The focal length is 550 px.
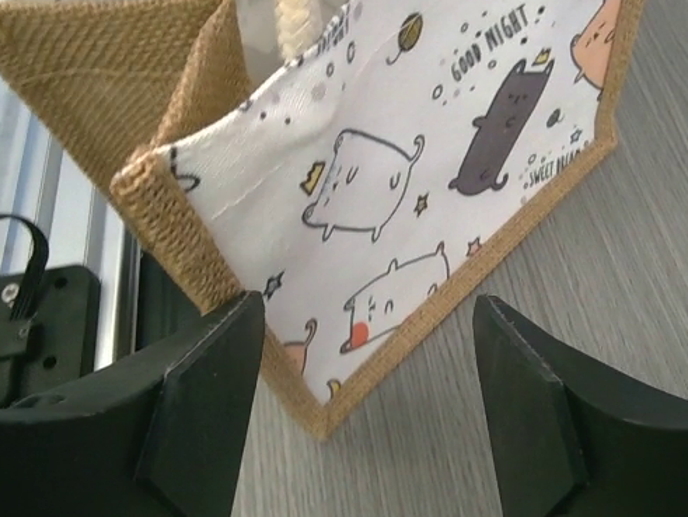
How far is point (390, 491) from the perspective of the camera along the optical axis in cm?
22.3

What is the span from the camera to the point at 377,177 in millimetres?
173

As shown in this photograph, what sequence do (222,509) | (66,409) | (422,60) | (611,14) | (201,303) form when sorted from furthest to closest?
(611,14) > (422,60) > (201,303) > (222,509) > (66,409)

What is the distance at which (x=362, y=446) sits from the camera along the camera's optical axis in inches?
9.16

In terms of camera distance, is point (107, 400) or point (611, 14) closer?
point (107, 400)

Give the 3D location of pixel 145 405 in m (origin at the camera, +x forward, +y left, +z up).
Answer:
(0.078, 0.028, -0.020)

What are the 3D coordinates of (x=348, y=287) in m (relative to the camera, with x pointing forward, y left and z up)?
(0.191, -0.002, -0.010)

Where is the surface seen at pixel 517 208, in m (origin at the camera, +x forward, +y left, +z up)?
(0.261, -0.084, 0.024)

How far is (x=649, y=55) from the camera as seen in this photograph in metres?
0.316

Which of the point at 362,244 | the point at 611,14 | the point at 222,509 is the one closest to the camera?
the point at 222,509

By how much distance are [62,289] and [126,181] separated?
192mm

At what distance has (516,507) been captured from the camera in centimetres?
10.7

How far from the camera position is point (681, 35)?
0.320 m

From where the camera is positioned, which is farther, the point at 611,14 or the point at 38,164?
the point at 38,164

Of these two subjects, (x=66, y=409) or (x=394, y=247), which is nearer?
(x=66, y=409)

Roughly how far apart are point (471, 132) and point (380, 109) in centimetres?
5.5

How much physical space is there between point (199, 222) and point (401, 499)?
15.3 cm

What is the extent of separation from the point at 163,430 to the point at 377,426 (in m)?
0.163

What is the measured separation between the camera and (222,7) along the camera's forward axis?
138mm

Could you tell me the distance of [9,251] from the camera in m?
0.293

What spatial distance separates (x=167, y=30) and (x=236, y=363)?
0.288ft

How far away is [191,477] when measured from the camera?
0.097m

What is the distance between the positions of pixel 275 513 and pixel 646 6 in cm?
36.2
